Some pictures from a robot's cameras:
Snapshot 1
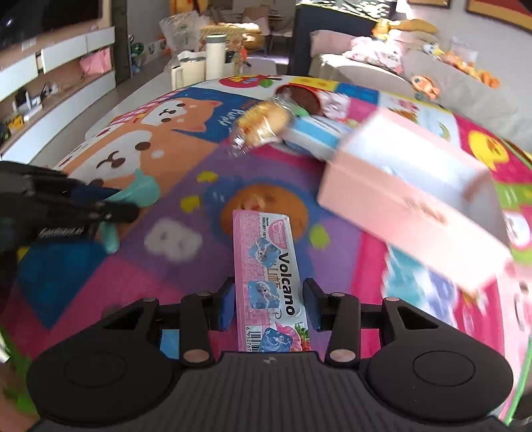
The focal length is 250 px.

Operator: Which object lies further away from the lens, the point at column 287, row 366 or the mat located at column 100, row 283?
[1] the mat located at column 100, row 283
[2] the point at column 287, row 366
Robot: 1
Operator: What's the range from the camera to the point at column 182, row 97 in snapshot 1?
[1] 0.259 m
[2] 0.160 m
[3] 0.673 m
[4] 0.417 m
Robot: 4
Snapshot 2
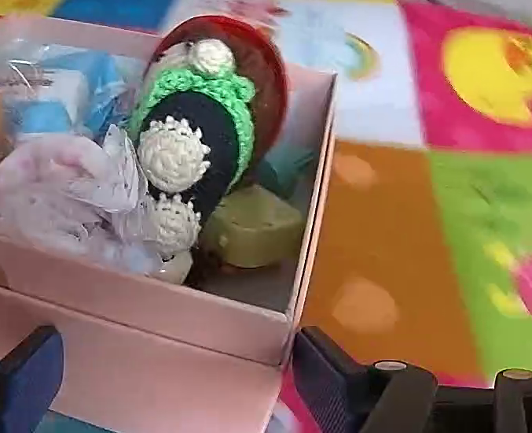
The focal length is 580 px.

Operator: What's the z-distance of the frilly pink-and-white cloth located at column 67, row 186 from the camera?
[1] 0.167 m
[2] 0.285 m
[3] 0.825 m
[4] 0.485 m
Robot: 1
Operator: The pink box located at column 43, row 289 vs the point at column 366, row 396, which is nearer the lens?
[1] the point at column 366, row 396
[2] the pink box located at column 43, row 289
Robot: 1
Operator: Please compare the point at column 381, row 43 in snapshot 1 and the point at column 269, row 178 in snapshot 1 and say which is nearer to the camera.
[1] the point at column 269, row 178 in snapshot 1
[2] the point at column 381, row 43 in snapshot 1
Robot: 1
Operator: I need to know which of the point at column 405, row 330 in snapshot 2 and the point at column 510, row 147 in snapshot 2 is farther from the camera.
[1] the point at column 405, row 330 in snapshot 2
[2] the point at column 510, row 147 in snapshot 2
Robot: 2
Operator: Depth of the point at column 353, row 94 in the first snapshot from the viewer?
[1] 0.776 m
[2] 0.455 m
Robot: 2
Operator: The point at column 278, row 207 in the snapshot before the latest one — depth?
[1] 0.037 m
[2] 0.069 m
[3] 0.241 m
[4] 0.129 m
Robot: 3
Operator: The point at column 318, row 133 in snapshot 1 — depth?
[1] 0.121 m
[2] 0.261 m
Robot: 2
